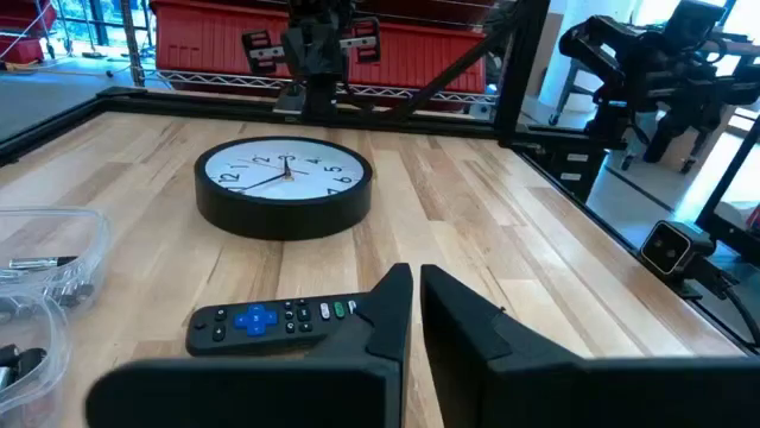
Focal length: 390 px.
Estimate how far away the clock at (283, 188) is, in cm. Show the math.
Real size ≈ 19.4 cm
Opposite edges: (196, 188), (369, 188)
Apparent size = 369 - 196 = 173 px
Distance from the camera = focal length * real size / apparent size = 390 * 19.4 / 173 = 43.7 cm
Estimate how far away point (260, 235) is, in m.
0.406
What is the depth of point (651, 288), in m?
0.409
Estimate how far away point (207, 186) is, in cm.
41.0
